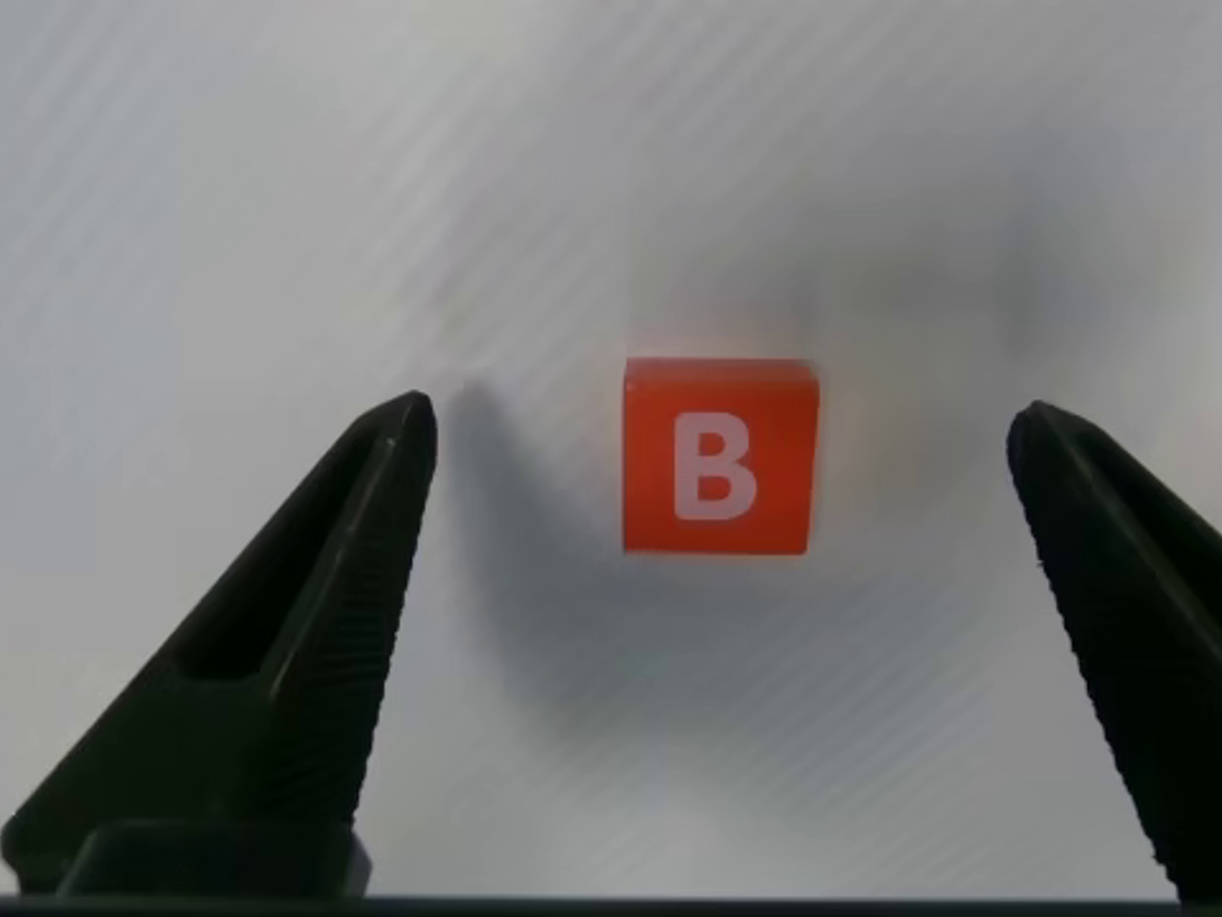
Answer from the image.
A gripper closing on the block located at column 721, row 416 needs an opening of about 30 mm.
